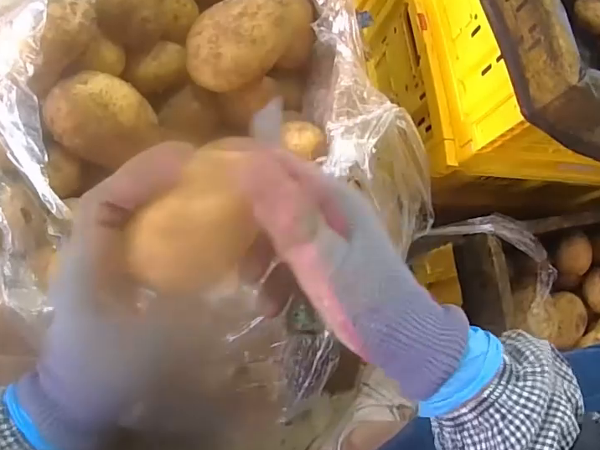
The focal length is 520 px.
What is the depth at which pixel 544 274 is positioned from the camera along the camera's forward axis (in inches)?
24.63

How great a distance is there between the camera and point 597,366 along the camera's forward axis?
329mm

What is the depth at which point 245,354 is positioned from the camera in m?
0.436

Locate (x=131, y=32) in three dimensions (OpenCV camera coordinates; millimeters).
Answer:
(-161, -196, 471)

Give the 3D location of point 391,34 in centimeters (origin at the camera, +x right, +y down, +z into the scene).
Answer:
(15.1, -29.4, 75.6)

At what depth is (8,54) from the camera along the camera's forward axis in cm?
39.3

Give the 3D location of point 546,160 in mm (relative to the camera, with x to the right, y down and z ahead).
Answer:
(318, -85, 603)

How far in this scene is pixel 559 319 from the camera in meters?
0.652

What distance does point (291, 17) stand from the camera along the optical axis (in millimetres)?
540

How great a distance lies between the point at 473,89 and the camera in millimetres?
569

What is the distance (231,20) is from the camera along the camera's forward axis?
487 millimetres

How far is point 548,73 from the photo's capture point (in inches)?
16.65
